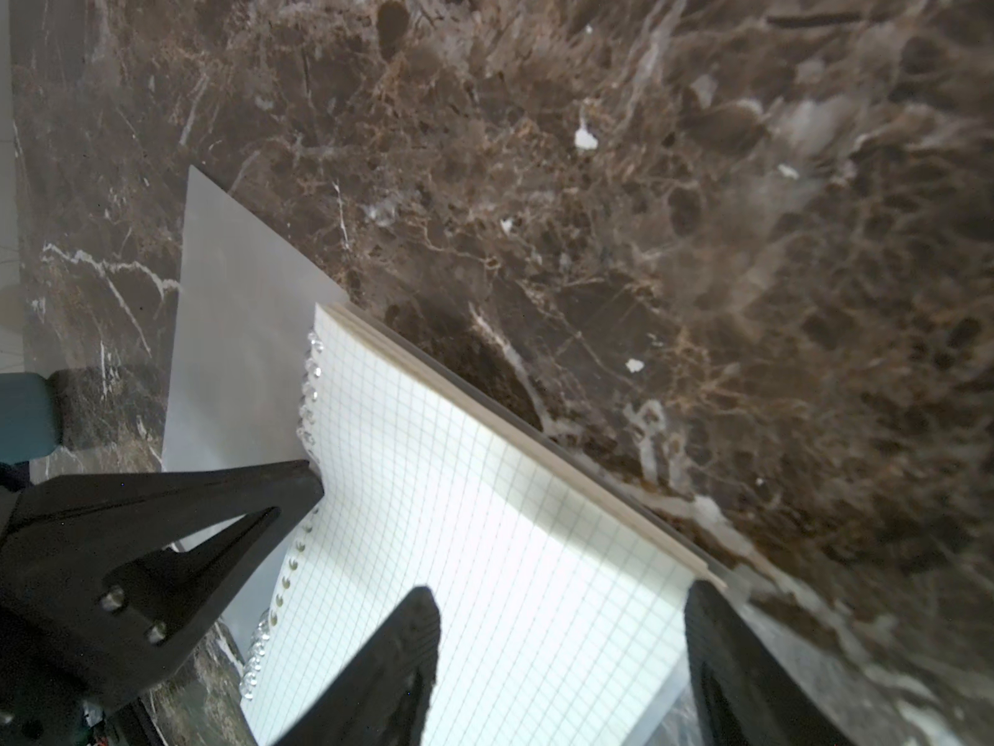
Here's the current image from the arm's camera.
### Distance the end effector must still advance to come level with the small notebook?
1.6 in from the fingertips.

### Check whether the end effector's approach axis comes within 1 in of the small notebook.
nope

